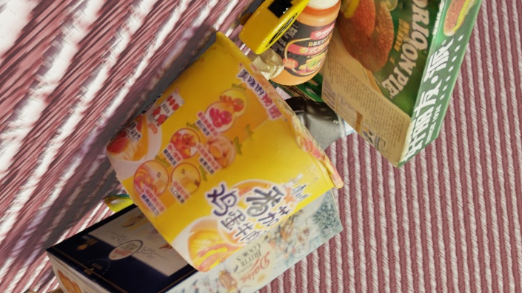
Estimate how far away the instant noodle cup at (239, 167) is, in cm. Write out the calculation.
Edge pixels: (215, 35), (340, 187)
Real size ≈ 13.4 cm
Apparent size = √((340 − 215)² + (187 − 35)²) = 197 px
Focal length ≈ 680 px
Distance = focal length × real size / apparent size = 680 × 13.4 / 197 = 46.3 cm
